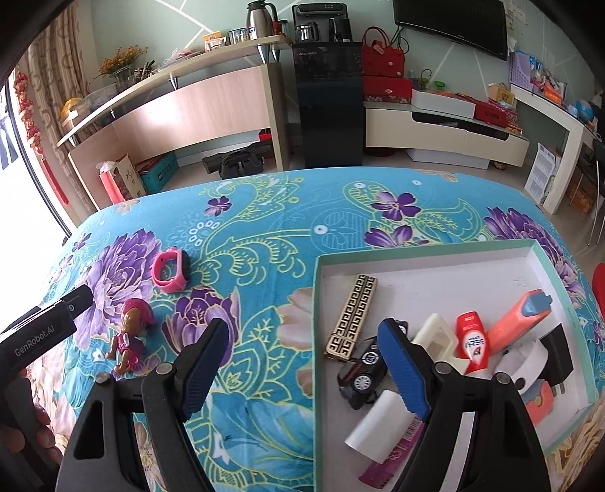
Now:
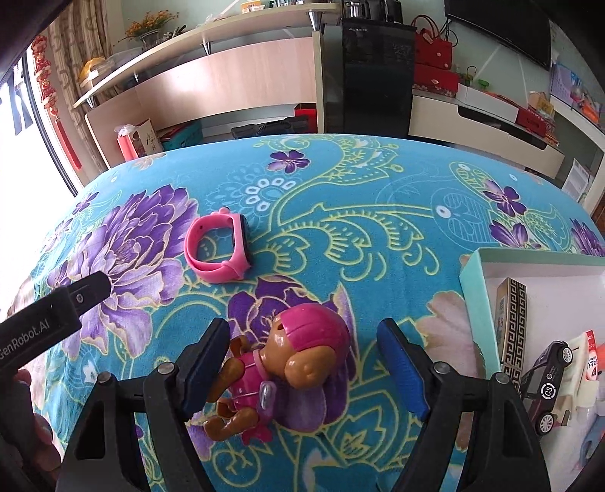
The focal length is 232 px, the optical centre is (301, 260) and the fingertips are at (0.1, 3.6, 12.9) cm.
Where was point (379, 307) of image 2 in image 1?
[255, 300]
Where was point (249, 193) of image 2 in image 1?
[191, 233]
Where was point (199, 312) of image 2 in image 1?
[161, 310]
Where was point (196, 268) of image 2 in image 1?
[158, 285]
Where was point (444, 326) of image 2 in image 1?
[297, 310]
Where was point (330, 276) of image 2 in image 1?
[230, 283]
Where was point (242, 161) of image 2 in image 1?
[189, 208]
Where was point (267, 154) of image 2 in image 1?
[206, 201]
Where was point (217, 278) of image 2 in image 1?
[169, 290]
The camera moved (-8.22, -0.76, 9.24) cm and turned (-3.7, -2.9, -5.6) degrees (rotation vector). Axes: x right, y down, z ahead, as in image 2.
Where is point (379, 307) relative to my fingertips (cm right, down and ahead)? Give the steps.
Match in image 1: (255, 300)
Lens distortion: small
With the camera's turn undone = (255, 300) rotated by (3.7, 2.9, 5.6) degrees = (265, 280)
Disparity in x = 265 - 379 = -114 px
Pixels from centre = 265 - 301 = -36 px
Depth = (focal length * move right - pixels from centre * move ahead) / disparity = (232 * (-8.22) - (-36) * 9.24) / (-114) = (-1907.04 - (-332.64)) / (-114) = -1574.4 / (-114) = 13.8 cm
Right of the camera ~ 4.9 cm
Down from the camera ~ 3.0 cm
Offset = (right, down, depth) - fingertips = (4.9, 3.0, 13.8) - (0.1, 3.6, 12.9) = (4.8, -0.6, 0.9) cm
Would closing now pinch that exact spot? maybe
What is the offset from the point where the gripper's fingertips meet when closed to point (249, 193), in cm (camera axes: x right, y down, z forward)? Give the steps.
Match in image 1: (191, 233)
Lens distortion: too large to triangulate
Estimated depth ~ 20.0 cm
Right of the camera ~ -4.7 cm
Down from the camera ~ -6.1 cm
Offset = (right, down, depth) - fingertips = (-4.7, -6.1, 20.0) - (0.1, 3.6, 12.9) = (-4.8, -9.7, 7.1) cm
Would closing now pinch that exact spot? no
